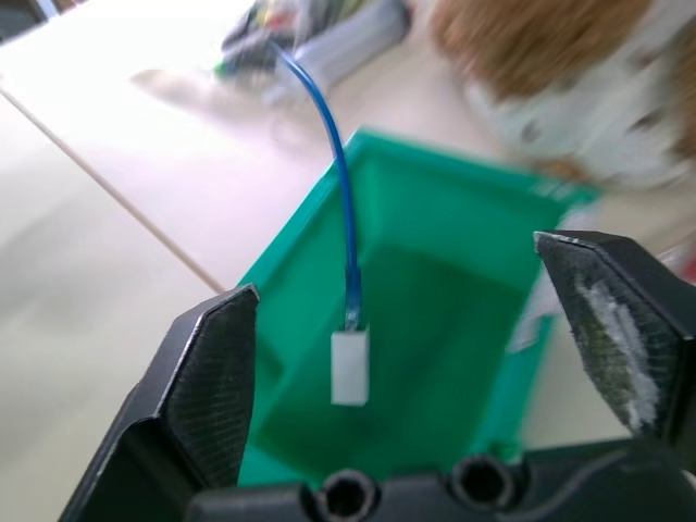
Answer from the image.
Quick one: depth of pixel (137,96)? (in inches) No need to be exact. -> 15 in.
What distance separates pixel (481,16) from the camera? (in inches) No need to be exact. -> 8 in.
What's the distance from my viewpoint to pixel (136,95)? (in inches) No need to be exact. -> 15 in.
Estimate how far from the lens pixel (412,177) is. (in inches) No need to be exact. -> 8 in.
In this picture, how far from the camera is pixel (669,174)? (in inches) No need to be exact. -> 9 in.
Which of these two is further from the camera: pixel (200,456), pixel (526,138)? -> Pixel (526,138).
how far between pixel (412,177) and pixel (200,456)
(in inches) No need to be exact. -> 7 in.
